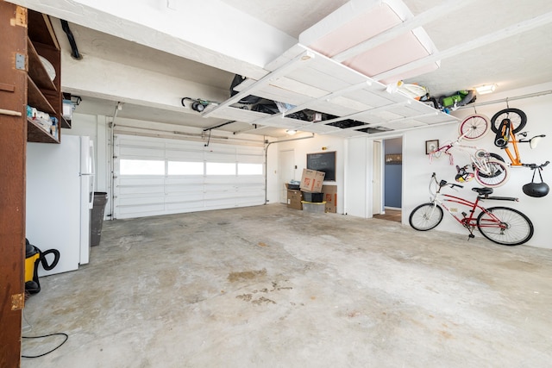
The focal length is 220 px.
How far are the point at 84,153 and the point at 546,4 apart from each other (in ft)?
16.0

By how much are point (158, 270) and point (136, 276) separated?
0.23 metres

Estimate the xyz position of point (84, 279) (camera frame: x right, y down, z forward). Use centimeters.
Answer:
(-212, 106, 242)

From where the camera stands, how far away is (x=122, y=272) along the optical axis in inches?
102

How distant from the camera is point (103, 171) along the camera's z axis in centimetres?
547

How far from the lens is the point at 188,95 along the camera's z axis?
3.59 m

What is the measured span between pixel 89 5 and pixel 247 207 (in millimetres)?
6660

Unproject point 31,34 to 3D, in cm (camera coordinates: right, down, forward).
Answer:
(-234, -144, 209)

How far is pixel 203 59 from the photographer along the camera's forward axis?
2059 mm

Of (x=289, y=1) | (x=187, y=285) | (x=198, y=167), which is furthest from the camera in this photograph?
(x=198, y=167)

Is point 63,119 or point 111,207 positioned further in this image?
point 111,207

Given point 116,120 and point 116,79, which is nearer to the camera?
point 116,79

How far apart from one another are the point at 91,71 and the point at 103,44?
534 millimetres

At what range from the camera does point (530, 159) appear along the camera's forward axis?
3607mm

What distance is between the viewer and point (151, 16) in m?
1.59

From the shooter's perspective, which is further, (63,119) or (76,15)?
(63,119)

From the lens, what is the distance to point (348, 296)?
2.08 m

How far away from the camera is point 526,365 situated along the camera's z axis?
4.37ft

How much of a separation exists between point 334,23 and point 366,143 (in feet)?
15.7

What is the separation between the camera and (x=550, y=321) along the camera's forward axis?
174 centimetres

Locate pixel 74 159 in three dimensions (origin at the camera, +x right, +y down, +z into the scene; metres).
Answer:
(-2.42, -0.30, 2.62)

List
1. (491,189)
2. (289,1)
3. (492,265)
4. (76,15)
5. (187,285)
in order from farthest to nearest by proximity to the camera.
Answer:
(491,189)
(492,265)
(187,285)
(289,1)
(76,15)

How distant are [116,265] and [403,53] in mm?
3994
